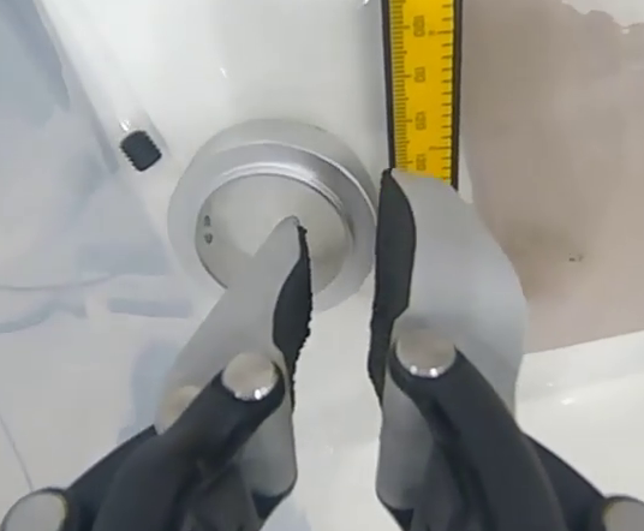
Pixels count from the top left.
Distance of the spot at (23, 21) relative to the brown sheet at pixel (615, 99) in cm? Just the number. Answer: 13.0
How far from the spot at (449, 497) is the spot at (329, 36) in cm? Just the number. Answer: 9.1
What distance separates the spot at (459, 174) from the spot at (401, 69) in cm? Just the number. Answer: 2.8
Which is the more distant of the spot at (449, 497) and the brown sheet at pixel (615, 99)? Answer: brown sheet at pixel (615, 99)
what's the real distance the spot at (19, 251) to the spot at (361, 279)
Give it in cm. Just the number. Answer: 9.2
How far is the spot at (361, 279) from me, looking through this camera in cm? Just the number. Answer: 13.7
Distance of the spot at (23, 21) from the lens in cm? Just the number. Answer: 11.9
